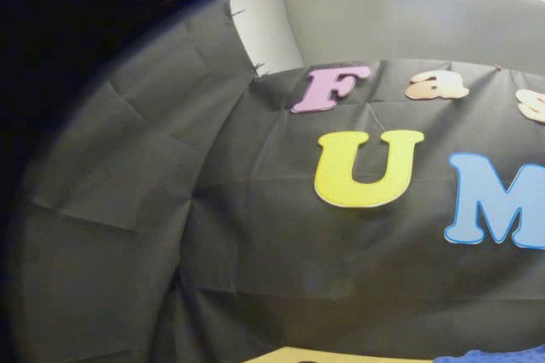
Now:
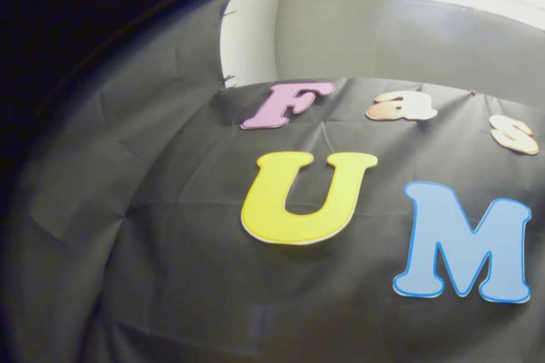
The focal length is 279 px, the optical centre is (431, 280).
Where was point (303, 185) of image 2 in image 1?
[364, 159]
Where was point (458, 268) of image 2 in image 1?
[495, 221]
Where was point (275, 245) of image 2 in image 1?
[349, 208]
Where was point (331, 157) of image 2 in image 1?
[383, 135]
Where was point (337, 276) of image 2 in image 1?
[400, 229]
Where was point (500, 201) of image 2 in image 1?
[528, 166]
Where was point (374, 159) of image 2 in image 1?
[421, 135]
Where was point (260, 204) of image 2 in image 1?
[329, 176]
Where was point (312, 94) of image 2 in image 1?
[351, 77]
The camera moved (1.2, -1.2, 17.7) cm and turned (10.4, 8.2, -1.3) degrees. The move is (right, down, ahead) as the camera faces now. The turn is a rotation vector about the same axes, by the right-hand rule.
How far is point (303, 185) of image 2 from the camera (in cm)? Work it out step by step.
Same point in image 1: (364, 159)
Lens distortion: too large to triangulate
Depth by eye ≈ 61.6 cm
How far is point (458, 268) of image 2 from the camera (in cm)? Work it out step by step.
Same point in image 1: (495, 221)
Lens distortion: too large to triangulate
Depth by eye ≈ 65.2 cm
